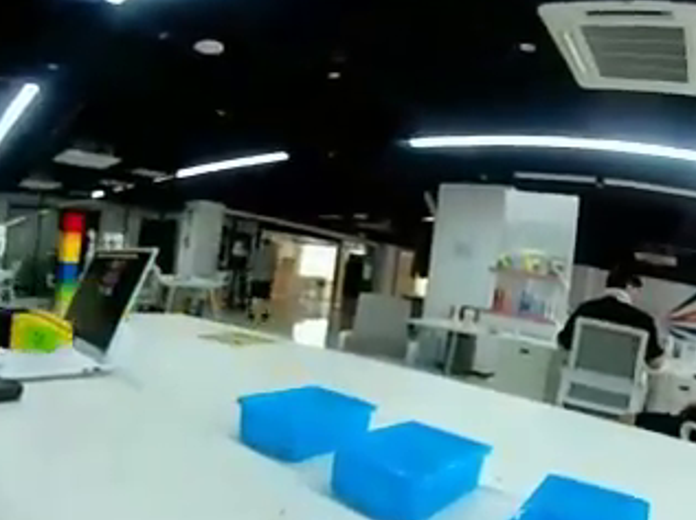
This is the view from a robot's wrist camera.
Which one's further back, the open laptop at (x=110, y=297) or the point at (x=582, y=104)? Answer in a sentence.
Between the open laptop at (x=110, y=297) and the point at (x=582, y=104), the one lying at greater depth is the point at (x=582, y=104).

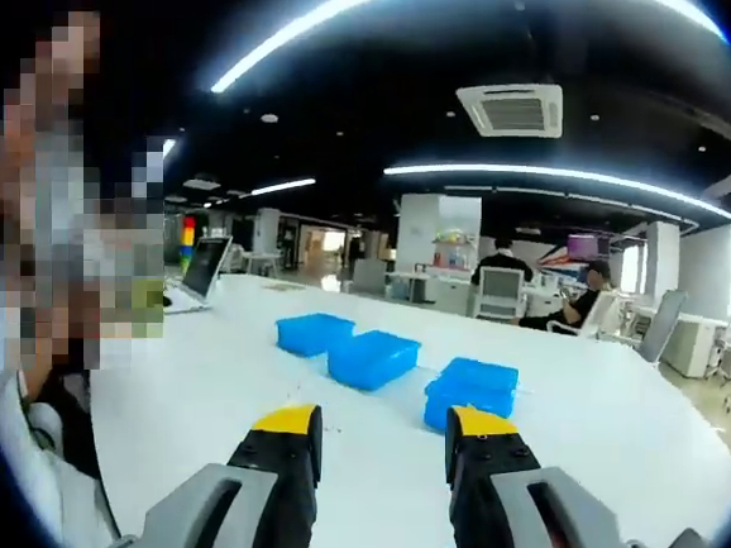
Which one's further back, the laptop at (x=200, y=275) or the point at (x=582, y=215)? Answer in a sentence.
Between the laptop at (x=200, y=275) and the point at (x=582, y=215), the one lying at greater depth is the point at (x=582, y=215).

